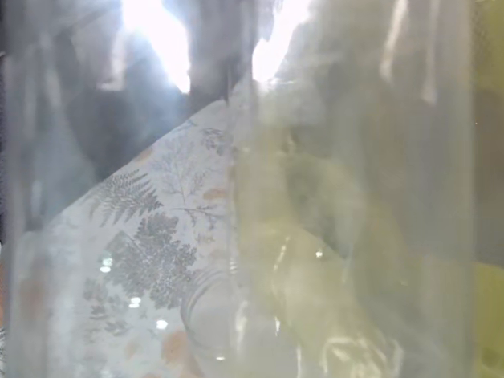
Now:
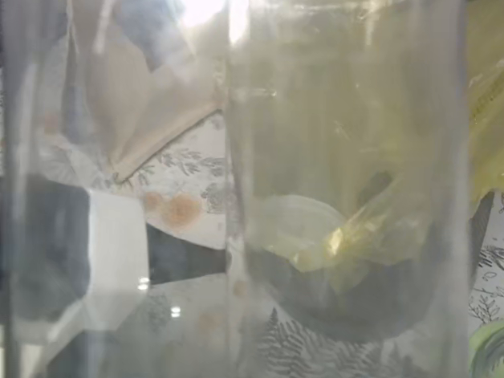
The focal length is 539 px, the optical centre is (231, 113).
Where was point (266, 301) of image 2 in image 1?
moved
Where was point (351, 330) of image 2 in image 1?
moved
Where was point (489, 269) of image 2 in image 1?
out of view
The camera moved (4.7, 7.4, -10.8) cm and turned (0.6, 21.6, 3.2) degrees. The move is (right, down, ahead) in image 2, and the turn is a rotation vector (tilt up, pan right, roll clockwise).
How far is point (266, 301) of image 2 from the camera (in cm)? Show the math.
In image 1: it moved, so can't triangulate
Depth by eye ≈ 6.4 cm
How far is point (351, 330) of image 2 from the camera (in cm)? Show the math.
In image 1: it moved, so can't triangulate
Depth by eye ≈ 6.2 cm
